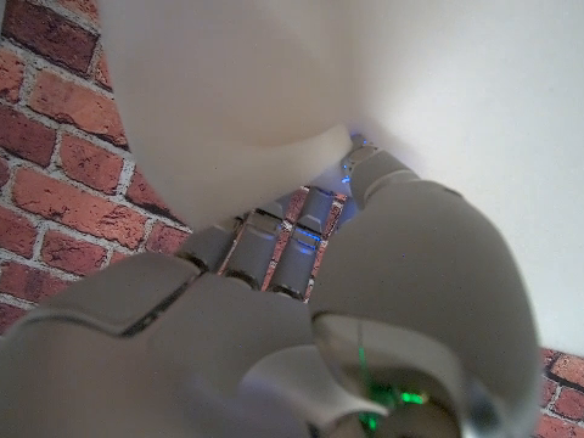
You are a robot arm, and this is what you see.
What distance is point 28,301 from the camera at in centimetres?
46.1 cm

What is the Euclidean distance between point 60,224 and point 0,111 in centimetres?
16.0 cm

Can you tell how far point 46,68 is from the camera in centimetres?
40.8 cm

Please tell me the depth of point 60,224 as seen from the camera. I need it in centimetres.
44.3 cm

depth of point 95,121
I need it in centimetres.
42.2 cm

